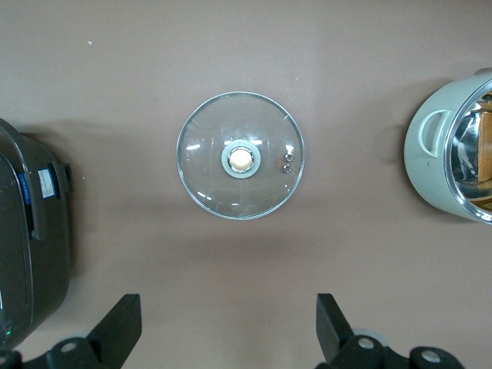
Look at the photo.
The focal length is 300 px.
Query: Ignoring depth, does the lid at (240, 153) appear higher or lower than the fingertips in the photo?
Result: higher
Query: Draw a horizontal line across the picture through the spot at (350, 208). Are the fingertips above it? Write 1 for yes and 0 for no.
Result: 0
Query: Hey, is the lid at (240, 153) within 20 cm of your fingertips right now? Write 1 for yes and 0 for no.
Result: 0
